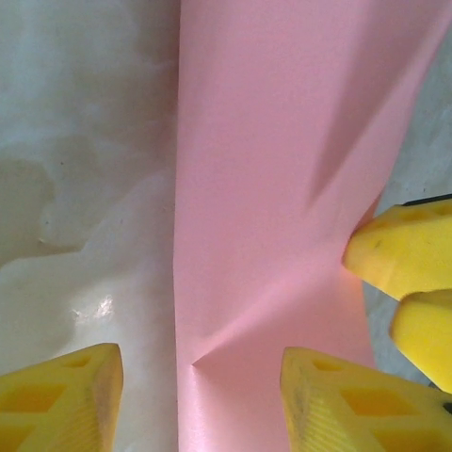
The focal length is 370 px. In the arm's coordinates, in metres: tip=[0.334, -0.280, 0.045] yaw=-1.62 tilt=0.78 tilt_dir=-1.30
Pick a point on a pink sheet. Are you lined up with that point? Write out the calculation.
Pink sheet: at (300, 88)
Going straight down, the gripper lands at: (137, 323)
Error right in the image ≈ 0.072 m
Error up in the image ≈ 0.075 m
Image right, in the arm's axes = (cos(yaw), sin(yaw)) = (cos(-1.62), sin(-1.62)) = (-0.049, -0.999)
Image up, in the arm's axes = (-sin(yaw), cos(yaw)) = (0.999, -0.049)
Move = error right × image right + error up × image up = 0.072 × (-0.049, -0.999) + 0.075 × (0.999, -0.049) = (0.071, -0.076) m
New position = tip + move = (0.334, -0.280) + (0.071, -0.076) = (0.405, -0.356) m
Length of the move = √(0.071² + (-0.076)²) = 0.104 m
Lined up (within 0.02 m)? 0.104 ≥ 0.02, so no
